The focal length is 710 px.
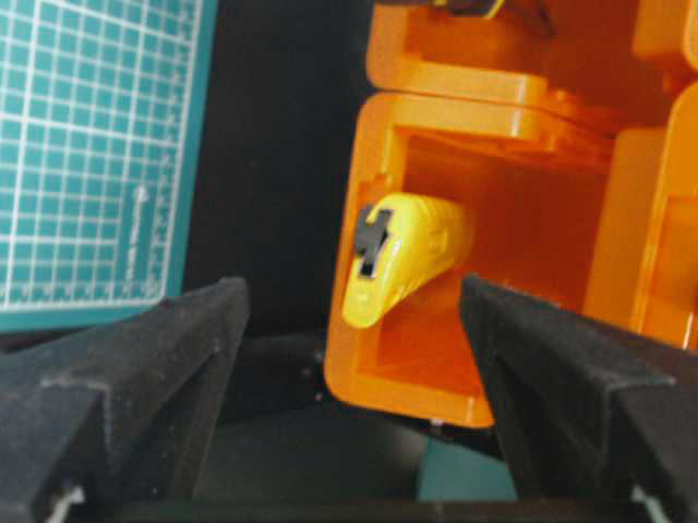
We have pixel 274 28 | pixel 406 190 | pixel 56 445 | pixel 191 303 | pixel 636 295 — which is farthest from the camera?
pixel 274 28

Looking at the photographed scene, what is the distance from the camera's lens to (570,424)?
0.332 ft

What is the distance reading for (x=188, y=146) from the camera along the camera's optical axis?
35.1cm

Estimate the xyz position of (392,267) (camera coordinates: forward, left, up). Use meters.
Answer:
(0.205, -0.014, 0.001)

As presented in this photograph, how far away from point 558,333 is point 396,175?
13.3 centimetres

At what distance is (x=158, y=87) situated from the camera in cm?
33.1

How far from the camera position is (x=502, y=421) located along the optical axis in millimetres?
131

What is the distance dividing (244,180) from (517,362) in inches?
11.09

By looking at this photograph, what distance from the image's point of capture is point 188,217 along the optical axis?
360 millimetres

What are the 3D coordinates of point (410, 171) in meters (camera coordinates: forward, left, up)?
(0.299, -0.028, 0.042)

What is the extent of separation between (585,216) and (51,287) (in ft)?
0.816

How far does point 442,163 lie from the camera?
0.319m

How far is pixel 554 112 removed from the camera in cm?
23.6

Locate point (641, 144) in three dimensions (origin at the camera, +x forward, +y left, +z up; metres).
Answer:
(0.193, -0.081, 0.035)

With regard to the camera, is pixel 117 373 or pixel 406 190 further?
pixel 406 190

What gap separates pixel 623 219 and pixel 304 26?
250 mm

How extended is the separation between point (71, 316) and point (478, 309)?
23.8cm

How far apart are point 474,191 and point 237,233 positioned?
0.431ft

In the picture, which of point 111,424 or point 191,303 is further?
point 191,303

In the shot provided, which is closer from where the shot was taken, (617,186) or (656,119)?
(617,186)

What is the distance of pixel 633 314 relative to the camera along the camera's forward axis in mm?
184

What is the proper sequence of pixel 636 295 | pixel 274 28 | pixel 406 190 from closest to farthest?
pixel 636 295
pixel 406 190
pixel 274 28

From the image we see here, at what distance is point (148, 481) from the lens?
113 mm
